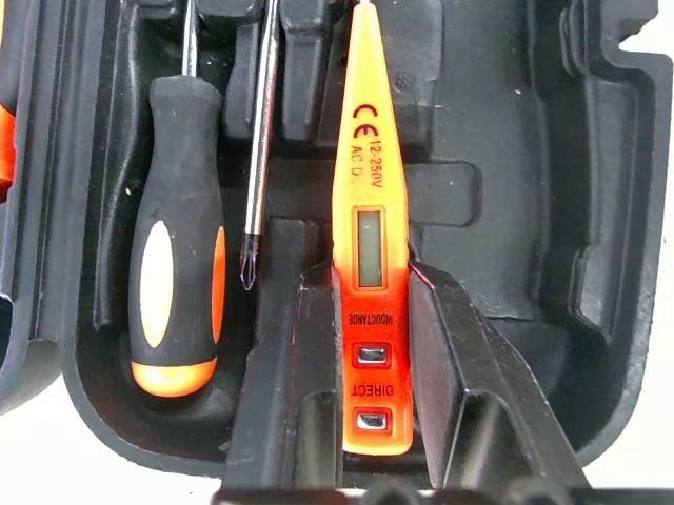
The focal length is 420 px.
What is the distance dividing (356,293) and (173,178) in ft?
0.171

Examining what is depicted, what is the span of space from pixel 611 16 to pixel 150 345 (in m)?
0.136

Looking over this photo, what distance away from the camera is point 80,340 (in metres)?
0.094

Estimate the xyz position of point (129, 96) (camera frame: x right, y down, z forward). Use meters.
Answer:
(-0.052, -0.039, 0.102)

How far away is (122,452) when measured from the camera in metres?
0.094

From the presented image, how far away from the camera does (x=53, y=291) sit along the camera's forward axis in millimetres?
95

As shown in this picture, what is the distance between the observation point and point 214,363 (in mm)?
104

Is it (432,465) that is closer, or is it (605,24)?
(432,465)

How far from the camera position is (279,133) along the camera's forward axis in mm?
107

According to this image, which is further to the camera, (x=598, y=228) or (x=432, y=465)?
(x=598, y=228)

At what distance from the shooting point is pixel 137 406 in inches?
4.06

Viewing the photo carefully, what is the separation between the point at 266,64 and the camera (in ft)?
0.342

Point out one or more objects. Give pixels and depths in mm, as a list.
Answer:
- orange-and-black screwdriver [173, 263]: 96 mm

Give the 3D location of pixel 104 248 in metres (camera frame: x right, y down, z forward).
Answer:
(-0.056, -0.001, 0.098)

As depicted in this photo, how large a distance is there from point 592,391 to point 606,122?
0.219 feet

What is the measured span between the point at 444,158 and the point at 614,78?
0.145ft

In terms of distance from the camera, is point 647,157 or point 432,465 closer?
point 432,465

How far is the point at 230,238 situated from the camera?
11.2cm
